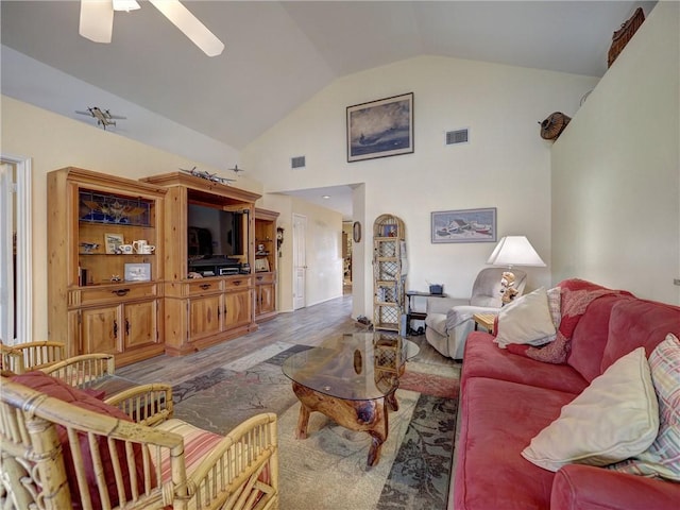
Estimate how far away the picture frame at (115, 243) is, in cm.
330.1
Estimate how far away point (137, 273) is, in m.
3.402
